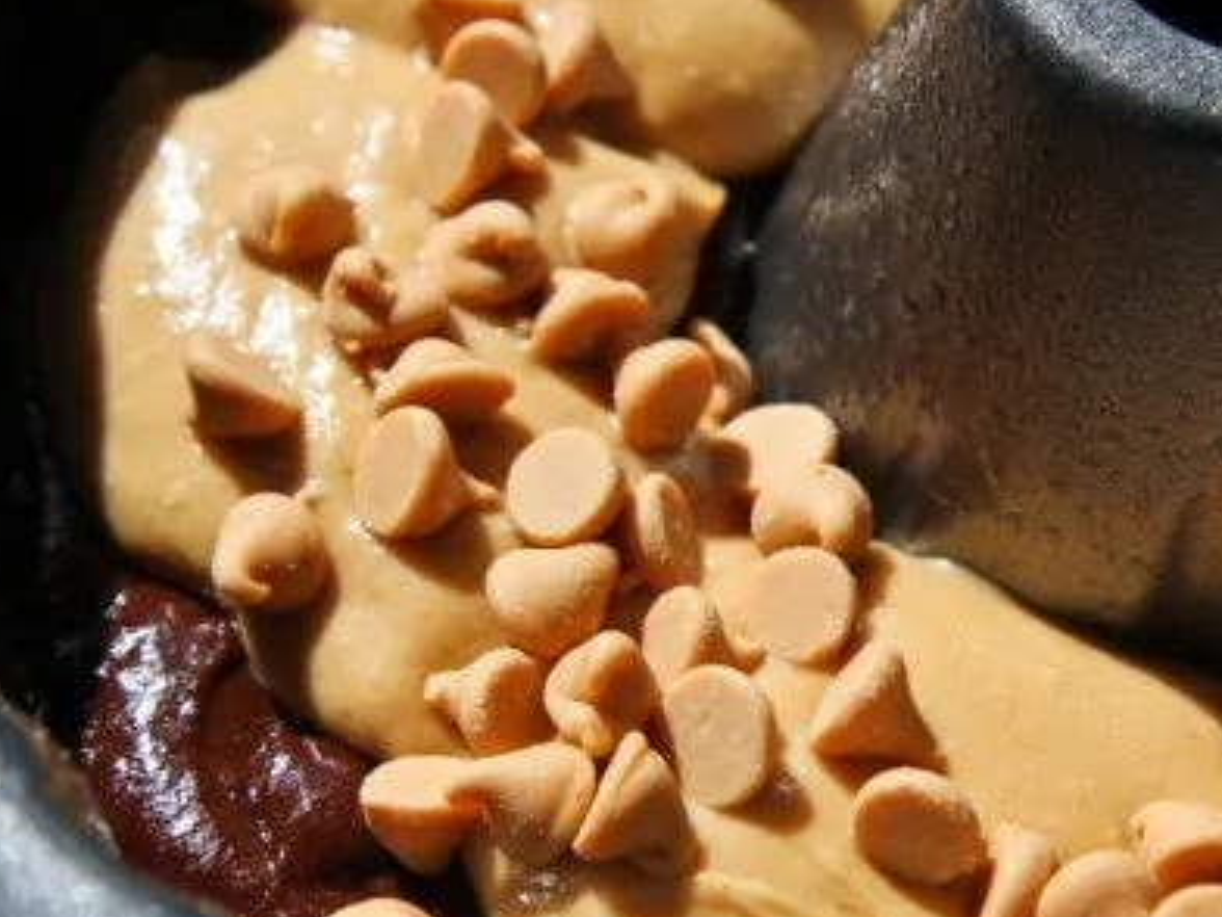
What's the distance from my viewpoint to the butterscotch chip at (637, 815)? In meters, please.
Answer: Roughly 0.311 m.
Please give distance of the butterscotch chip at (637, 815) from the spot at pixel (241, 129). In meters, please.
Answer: I'd say 0.079 m.
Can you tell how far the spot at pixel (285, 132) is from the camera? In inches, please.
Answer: That's 13.8 in.
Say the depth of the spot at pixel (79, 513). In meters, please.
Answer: Somewhere near 0.344 m.
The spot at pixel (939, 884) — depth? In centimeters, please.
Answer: The depth is 31.7 cm.
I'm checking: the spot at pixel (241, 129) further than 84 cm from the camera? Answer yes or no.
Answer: no
